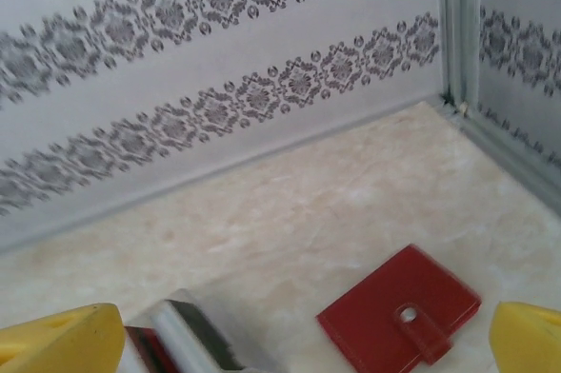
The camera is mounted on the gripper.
(1) How far away along the pointing direction is the credit cards located at column 204, row 352 from the gripper fingertips?
Options: 16.0 centimeters | 10.9 centimeters
Solution: 10.9 centimeters
(2) Compute the distance from the fingertips to the card holder located at column 401, row 329.
Options: 9.8 centimeters | 20.5 centimeters
Solution: 20.5 centimeters
(3) If I wanted my jaws lined up with the credit cards located at column 204, row 352, how far would I slide sideways?
Options: left by 6.9 centimeters | right by 6.9 centimeters
Solution: left by 6.9 centimeters
